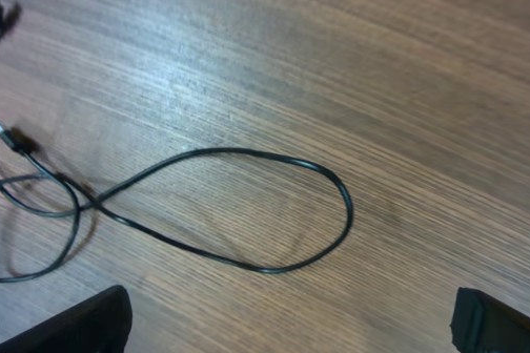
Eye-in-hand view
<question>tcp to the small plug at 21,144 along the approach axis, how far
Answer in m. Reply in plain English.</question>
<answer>Looking down the gripper's axis, the fingertips are behind the small plug at 21,144 by 0.149 meters.</answer>
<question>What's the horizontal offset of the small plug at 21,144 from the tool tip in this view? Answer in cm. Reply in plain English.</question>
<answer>To line the gripper up with the small plug at 21,144, it needs to move 19.2 centimeters left.</answer>
